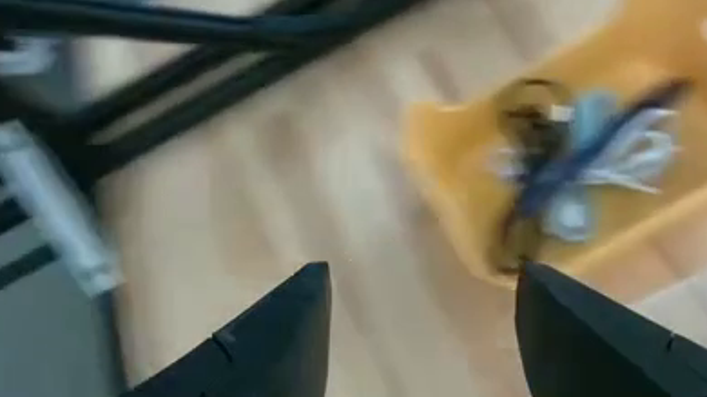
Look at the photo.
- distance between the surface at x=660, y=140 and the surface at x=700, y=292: 10.4 cm.
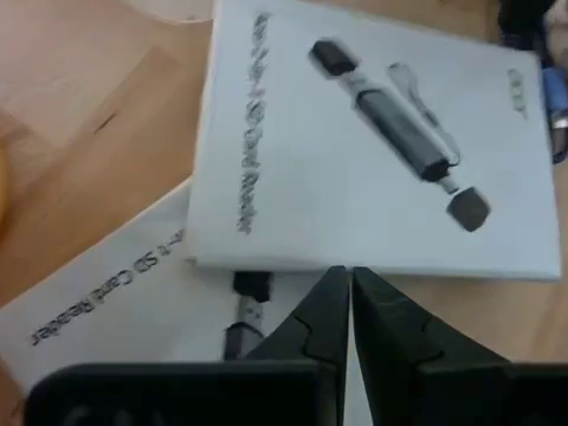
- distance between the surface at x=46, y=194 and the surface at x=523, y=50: 19.3 cm.
